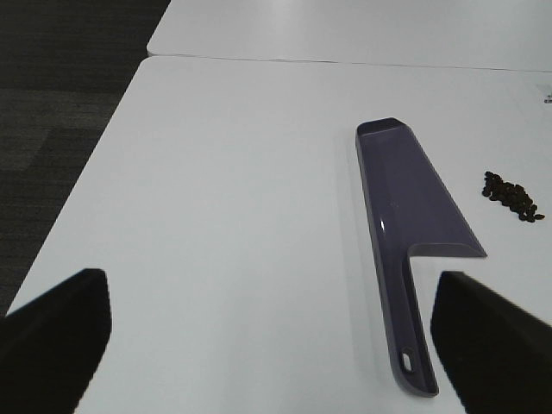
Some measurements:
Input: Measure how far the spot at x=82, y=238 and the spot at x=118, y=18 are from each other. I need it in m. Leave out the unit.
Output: 1.91
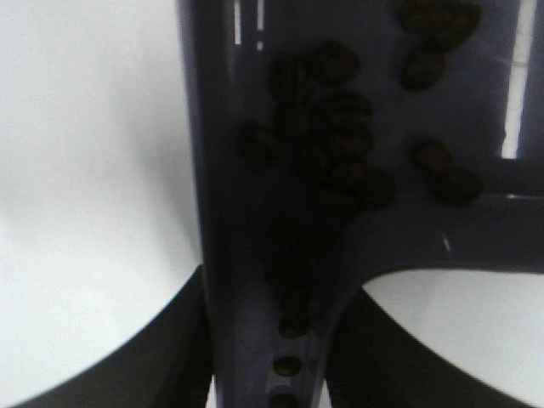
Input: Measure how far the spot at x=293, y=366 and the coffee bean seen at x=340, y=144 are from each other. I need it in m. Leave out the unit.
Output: 0.07
